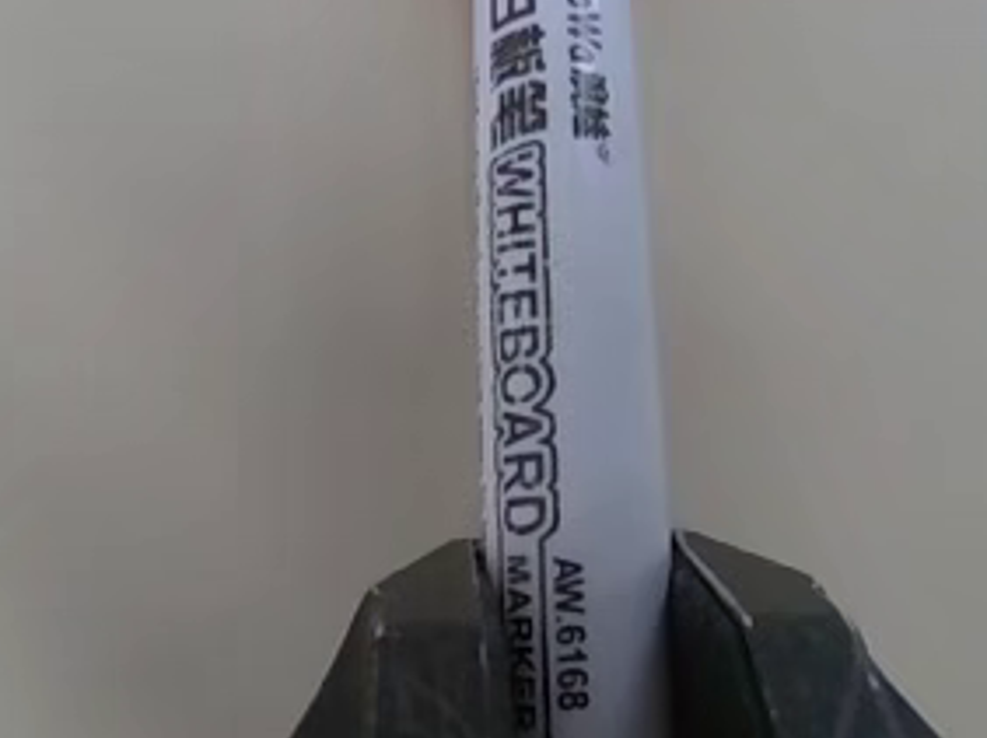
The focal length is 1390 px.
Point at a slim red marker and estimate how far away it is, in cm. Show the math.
Position in the image: (568, 302)
Edges: (482, 389), (656, 376)
Size in pixels = sqrt((656 - 482)^2 + (389 - 376)^2) = 174 px
Real size ≈ 1.2 cm
Distance = focal length * real size / size in pixels = 1390 * 1.2 / 174 = 9.6 cm
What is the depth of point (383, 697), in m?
0.074
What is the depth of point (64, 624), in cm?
10.5
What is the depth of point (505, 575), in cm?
9.1
